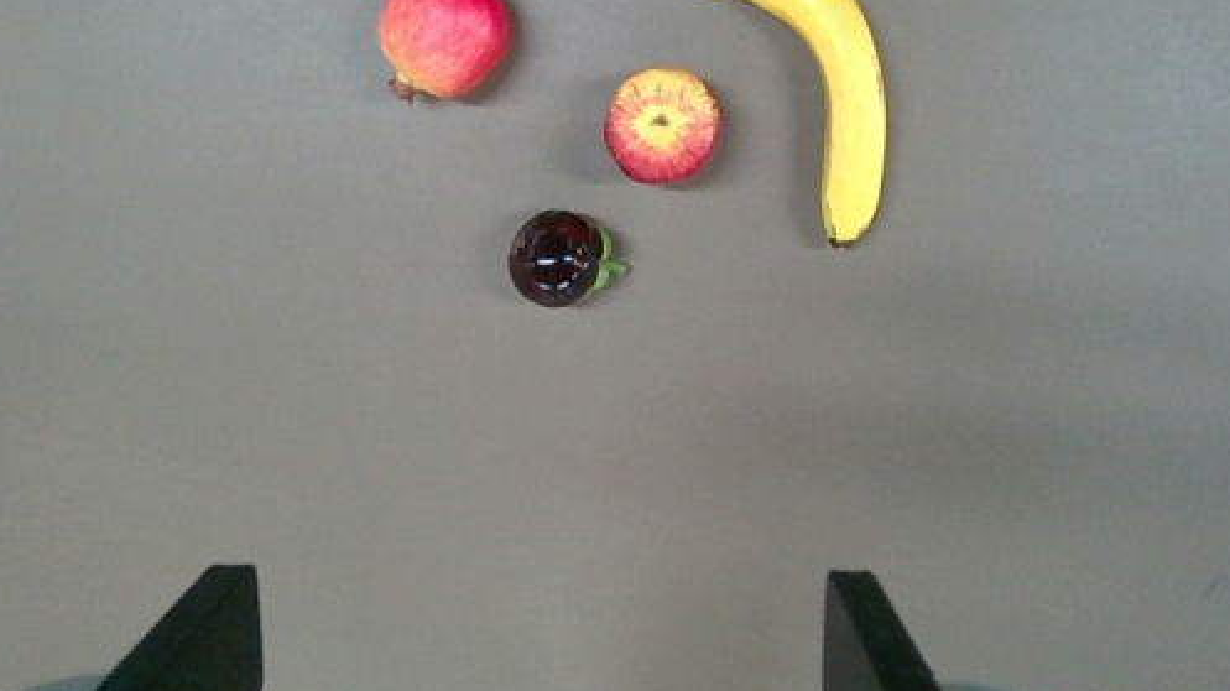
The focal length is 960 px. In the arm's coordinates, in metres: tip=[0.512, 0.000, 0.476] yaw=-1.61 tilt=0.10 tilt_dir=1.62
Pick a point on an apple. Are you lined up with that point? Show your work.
Apple: pixel (662, 127)
Spot straight below the gripper: (657, 281)
Error right in the picture ≈ 0.007 m
Error up in the picture ≈ 0.099 m
Picture right, in the arm's axes = (cos(yaw), sin(yaw)) = (cos(-1.61), sin(-1.61)) = (-0.039, -0.999)
Picture up, in the arm's axes = (-sin(yaw), cos(yaw)) = (0.999, -0.039)
Move = error right * picture right + error up * picture up = 0.007 * (-0.039, -0.999) + 0.099 * (0.999, -0.039) = (0.099, -0.011) m
Target = tip + move = (0.512, 0.000) + (0.099, -0.011) = (0.611, -0.011) m
Length of the move = sqrt(0.099^2 + (-0.011)^2) = 0.100 m
Lined up (within 0.02 m)? 0.100 >= 0.02, so no
